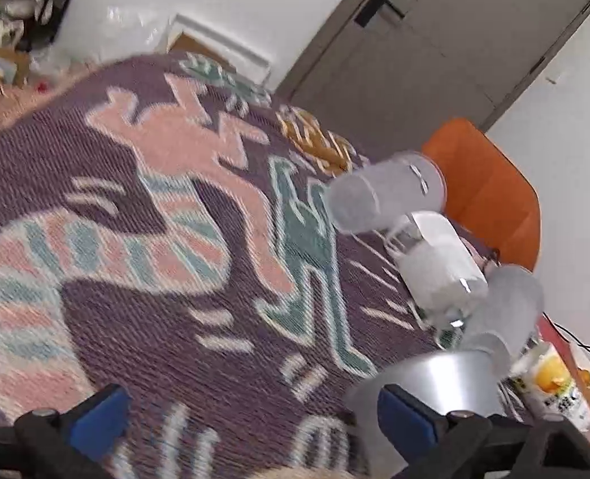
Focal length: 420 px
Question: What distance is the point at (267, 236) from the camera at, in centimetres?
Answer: Roughly 28.9 cm from the viewpoint.

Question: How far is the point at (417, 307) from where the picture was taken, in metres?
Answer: I'd say 0.355 m.

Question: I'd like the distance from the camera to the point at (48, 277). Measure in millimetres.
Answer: Close to 161 mm.

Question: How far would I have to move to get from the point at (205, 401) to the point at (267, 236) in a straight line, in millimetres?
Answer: Roughly 142 mm.

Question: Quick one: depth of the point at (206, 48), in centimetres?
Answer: Maybe 150.3 cm.

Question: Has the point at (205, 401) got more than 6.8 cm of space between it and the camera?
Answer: Yes.

